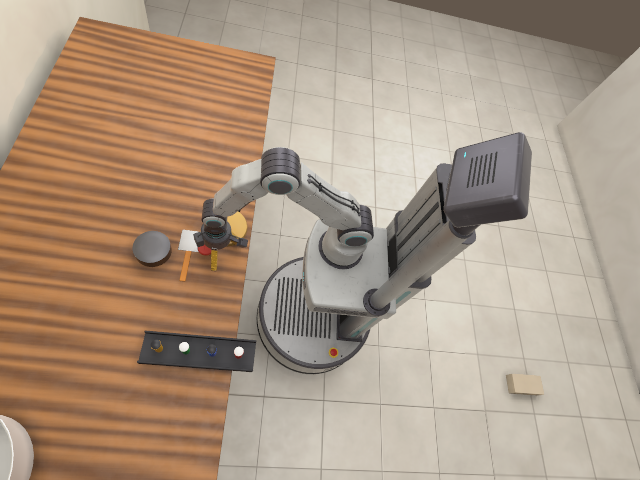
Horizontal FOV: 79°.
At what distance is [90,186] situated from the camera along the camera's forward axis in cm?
129.6

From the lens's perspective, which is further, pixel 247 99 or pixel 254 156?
pixel 247 99

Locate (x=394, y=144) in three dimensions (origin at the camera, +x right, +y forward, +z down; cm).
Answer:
(54.5, 284.1, -69.8)

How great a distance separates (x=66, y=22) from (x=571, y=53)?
4.325 metres

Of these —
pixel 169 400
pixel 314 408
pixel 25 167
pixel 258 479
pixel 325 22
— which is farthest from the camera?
pixel 325 22

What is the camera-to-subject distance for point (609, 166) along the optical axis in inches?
108.69

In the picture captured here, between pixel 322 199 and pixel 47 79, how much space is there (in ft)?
4.050

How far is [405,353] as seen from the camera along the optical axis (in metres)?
2.161

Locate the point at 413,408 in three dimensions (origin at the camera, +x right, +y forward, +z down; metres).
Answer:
(0.491, 2.039, 0.884)

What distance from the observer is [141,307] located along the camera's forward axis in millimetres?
1160

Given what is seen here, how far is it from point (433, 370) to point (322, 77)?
2234 millimetres

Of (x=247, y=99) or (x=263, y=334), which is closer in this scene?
(x=247, y=99)

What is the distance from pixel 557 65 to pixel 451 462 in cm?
368.7

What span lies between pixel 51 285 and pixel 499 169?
1.214m

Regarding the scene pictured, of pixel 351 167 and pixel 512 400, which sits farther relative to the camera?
pixel 351 167

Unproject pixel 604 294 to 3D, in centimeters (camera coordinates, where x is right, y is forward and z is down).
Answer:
(192.5, 262.9, 36.9)

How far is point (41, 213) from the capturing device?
4.011 feet

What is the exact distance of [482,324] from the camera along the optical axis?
7.675 ft

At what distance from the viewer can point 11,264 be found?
113.9 cm

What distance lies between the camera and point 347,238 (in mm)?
1113

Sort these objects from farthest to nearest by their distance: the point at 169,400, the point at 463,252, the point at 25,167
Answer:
1. the point at 463,252
2. the point at 25,167
3. the point at 169,400

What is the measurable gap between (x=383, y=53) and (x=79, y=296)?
9.909ft

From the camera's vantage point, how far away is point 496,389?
2177 millimetres
